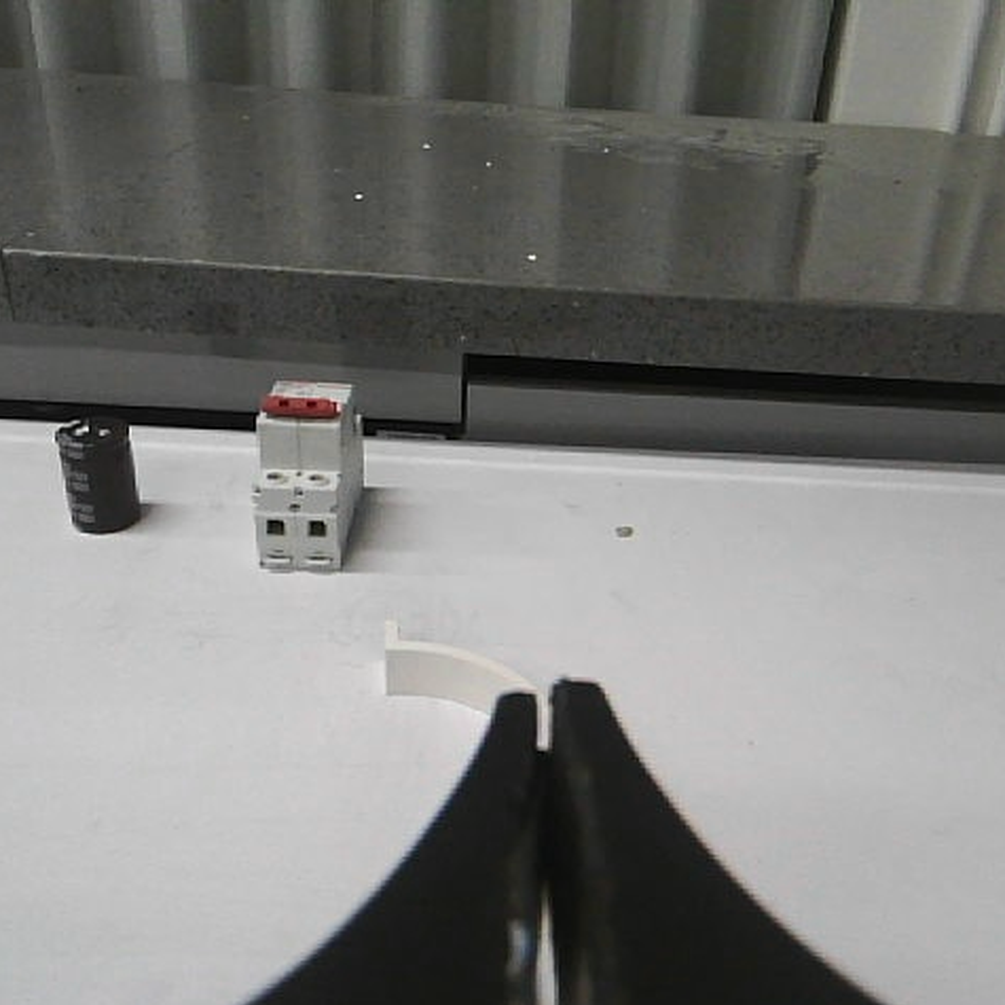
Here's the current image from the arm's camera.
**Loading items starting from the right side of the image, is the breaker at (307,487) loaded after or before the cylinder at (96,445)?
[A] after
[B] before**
B

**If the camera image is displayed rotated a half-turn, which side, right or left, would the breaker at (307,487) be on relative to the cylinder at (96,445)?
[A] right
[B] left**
B

